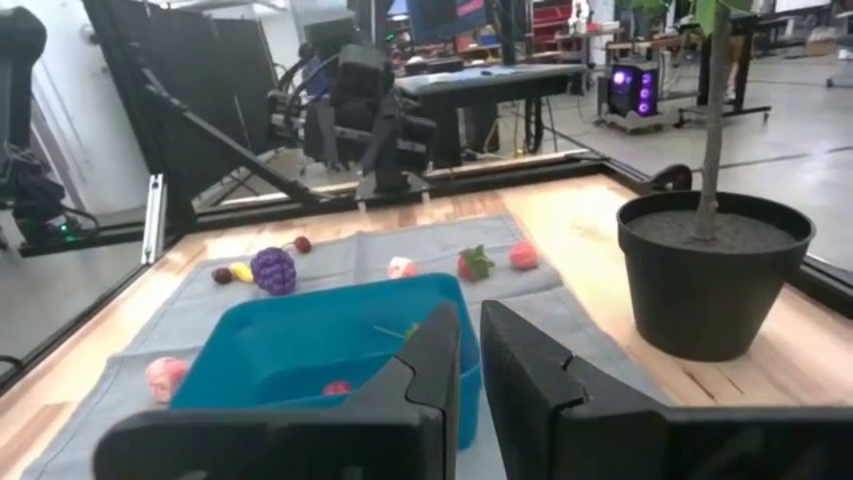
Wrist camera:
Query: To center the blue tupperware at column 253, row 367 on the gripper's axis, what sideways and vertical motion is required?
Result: Left by 0.154 m, down by 0.164 m.
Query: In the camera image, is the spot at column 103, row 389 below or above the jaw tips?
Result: Below.
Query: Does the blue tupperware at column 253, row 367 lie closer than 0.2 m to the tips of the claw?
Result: No.
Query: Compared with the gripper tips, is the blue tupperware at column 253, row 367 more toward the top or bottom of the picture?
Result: Bottom.
